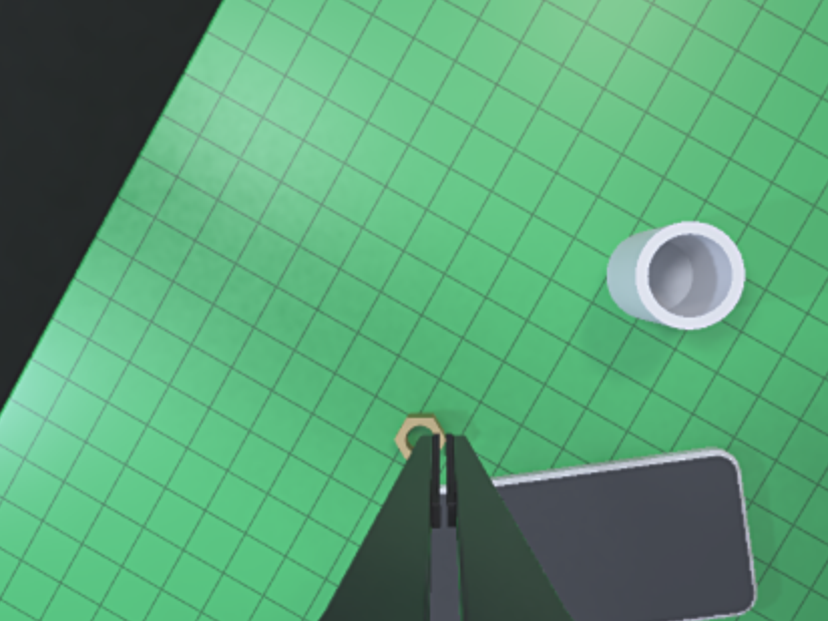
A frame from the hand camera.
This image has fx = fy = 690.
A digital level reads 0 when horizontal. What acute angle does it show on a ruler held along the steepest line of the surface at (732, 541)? 0°
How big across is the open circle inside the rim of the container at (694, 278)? 1.2 inches
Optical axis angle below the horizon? 85°
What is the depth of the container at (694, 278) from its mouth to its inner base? 1.7 inches
